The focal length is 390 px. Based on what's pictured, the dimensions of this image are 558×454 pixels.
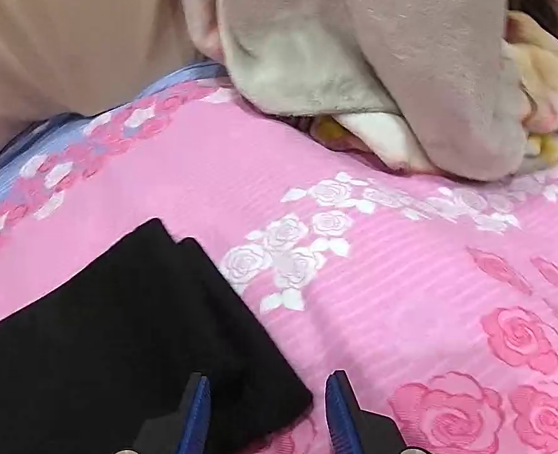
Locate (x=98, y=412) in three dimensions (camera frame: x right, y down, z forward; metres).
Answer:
(-0.082, 0.081, 0.151)

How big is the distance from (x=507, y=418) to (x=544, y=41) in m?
0.301

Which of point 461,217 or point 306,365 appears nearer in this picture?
point 306,365

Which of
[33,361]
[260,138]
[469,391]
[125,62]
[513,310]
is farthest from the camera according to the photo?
[125,62]

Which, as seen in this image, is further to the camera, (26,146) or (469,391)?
(26,146)

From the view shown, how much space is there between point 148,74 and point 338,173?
308mm

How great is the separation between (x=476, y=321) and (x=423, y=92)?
170 millimetres

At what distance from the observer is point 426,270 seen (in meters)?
0.172

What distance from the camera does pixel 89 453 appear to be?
0.451 ft

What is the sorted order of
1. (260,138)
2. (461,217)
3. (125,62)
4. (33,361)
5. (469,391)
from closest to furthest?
(469,391) < (33,361) < (461,217) < (260,138) < (125,62)

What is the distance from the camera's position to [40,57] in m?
0.359

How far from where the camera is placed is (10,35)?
0.323 meters

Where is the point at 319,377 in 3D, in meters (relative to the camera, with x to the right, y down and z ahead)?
(0.016, 0.058, 0.146)

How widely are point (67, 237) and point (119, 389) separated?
18.1cm

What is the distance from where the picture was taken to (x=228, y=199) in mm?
254

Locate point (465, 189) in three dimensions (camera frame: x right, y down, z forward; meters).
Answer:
(0.137, -0.031, 0.268)

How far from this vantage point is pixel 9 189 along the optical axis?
0.397 meters

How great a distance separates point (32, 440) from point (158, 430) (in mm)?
125

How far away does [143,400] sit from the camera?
0.150 metres

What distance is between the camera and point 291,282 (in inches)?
7.34

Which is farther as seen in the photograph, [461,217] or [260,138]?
[260,138]

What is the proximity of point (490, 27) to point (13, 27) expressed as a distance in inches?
17.40

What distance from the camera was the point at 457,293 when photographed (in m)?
0.158
